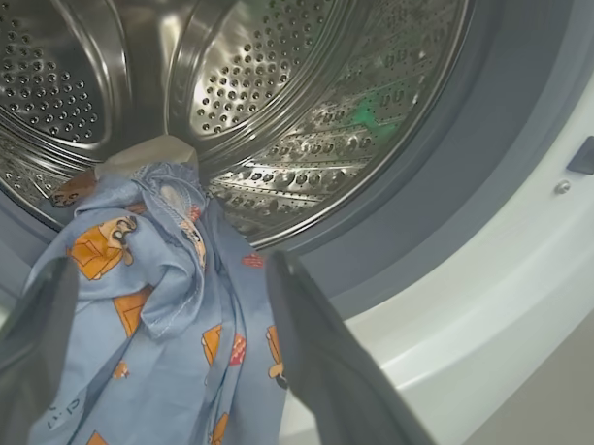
In this image, the depth of the surface at (2, 111) is roughly 496mm.
In this image, the depth of the surface at (59, 151) is roughly 546mm.
In this image, the depth of the surface at (540, 227) is roughly 332mm.
In this image, the depth of the surface at (558, 238) is roughly 340mm.
In this image, the depth of the surface at (269, 184) is roughly 554mm.
In this image, the depth of the surface at (544, 298) is roughly 349mm.
The z-distance from the camera to the surface at (432, 98) is 345mm.
